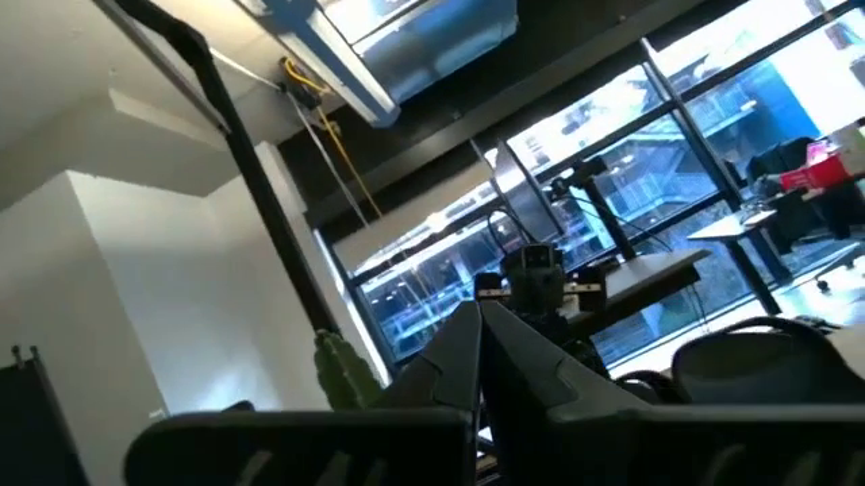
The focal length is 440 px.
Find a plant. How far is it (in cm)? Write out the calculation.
Location: (346, 380)
Endpoints: (320, 382), (361, 358)
Size in pixels = √((361 - 320)² + (382 - 358)²) = 48 px
Actual size ≈ 5.9 cm
Depth = focal length × actual size / size in pixels = 440 × 5.9 / 48 = 54.1 cm
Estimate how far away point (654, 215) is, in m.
3.427
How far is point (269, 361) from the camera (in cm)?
318.0
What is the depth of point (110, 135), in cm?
256.6
